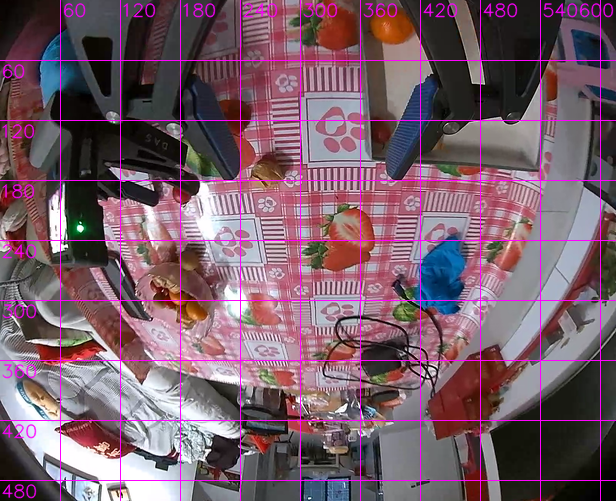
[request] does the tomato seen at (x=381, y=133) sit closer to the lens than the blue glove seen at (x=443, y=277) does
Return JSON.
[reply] {"result": true}
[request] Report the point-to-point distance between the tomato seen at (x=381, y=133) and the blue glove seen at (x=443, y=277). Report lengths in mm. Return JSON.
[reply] {"result_mm": 209}
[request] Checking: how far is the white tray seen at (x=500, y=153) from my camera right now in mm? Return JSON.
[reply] {"result_mm": 190}
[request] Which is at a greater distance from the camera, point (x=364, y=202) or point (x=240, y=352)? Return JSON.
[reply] {"result": "point (x=240, y=352)"}
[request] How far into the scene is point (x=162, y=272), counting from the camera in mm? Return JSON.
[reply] {"result_mm": 260}
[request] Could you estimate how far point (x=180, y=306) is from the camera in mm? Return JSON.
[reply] {"result_mm": 289}
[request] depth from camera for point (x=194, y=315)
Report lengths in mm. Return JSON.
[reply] {"result_mm": 274}
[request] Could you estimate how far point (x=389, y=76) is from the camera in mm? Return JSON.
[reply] {"result_mm": 169}
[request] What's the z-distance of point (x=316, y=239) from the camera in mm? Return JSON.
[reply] {"result_mm": 267}
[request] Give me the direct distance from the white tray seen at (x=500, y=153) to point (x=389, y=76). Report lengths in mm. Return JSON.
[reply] {"result_mm": 150}
